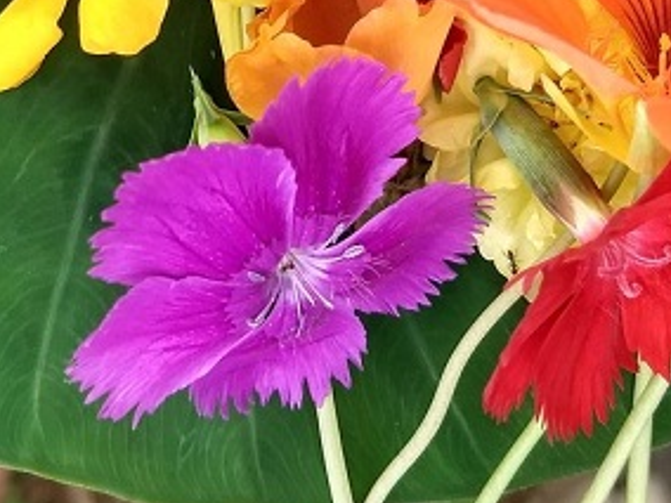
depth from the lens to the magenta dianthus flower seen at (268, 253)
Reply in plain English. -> The magenta dianthus flower seen at (268, 253) is at a depth of 28.1 cm.
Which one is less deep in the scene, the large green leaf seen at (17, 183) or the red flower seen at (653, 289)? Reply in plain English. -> Between the large green leaf seen at (17, 183) and the red flower seen at (653, 289), the lens is nearest to the red flower.
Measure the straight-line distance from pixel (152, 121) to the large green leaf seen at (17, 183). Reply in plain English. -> The 3D distance between pixel (152, 121) and the large green leaf seen at (17, 183) comes to 2.5 cm.
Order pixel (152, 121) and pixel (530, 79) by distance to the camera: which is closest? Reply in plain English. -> Out of pixel (152, 121) and pixel (530, 79), closest to the camera is pixel (530, 79).
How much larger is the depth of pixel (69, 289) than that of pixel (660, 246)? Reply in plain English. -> Taking pixel (660, 246) as the reference, pixel (69, 289) is farther away by 8.6 cm.
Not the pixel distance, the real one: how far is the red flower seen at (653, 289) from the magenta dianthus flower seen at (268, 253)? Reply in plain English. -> The real-world distance between the red flower seen at (653, 289) and the magenta dianthus flower seen at (268, 253) is approximately 5.1 cm.
